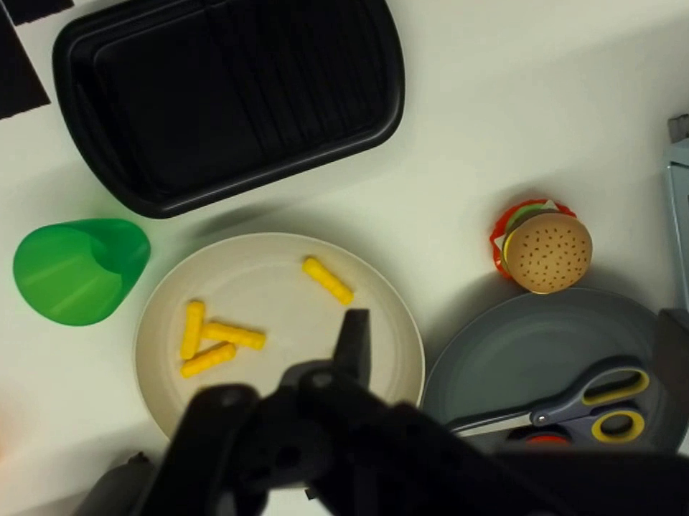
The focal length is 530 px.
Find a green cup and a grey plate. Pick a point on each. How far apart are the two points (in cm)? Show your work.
Green cup: pixel (67, 276), depth ~ 42.4 cm
Grey plate: pixel (512, 351), depth ~ 49.0 cm
Gap across the image ~ 37.8 cm
Depth gap = 49.0 - 42.4 = 6.6 cm
Straight-line distance = sqrt(gap across the image**2 + depth gap**2) = sqrt(37.8**2 + 6.6**2) = 38.4 cm
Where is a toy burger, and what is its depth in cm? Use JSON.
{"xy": [549, 250], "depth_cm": 40.4}
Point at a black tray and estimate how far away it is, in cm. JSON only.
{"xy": [233, 93], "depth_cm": 41.7}
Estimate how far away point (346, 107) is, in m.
0.425
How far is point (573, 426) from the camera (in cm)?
50.0
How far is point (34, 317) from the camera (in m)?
0.470
